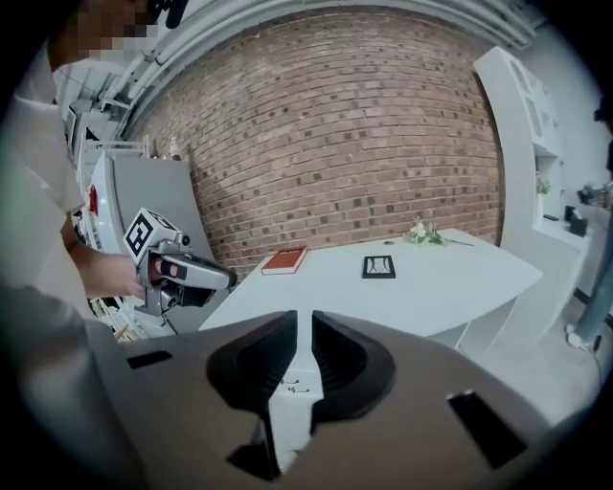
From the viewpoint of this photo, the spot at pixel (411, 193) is 67 cm away.
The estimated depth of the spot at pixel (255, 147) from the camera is 72 cm.
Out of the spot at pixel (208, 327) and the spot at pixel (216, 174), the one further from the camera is the spot at pixel (216, 174).
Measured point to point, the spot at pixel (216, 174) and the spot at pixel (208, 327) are 88 cm apart.
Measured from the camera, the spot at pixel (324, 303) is 42 cm away.
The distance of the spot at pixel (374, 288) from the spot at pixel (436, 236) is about 45 cm.
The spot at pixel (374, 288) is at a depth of 42 cm.
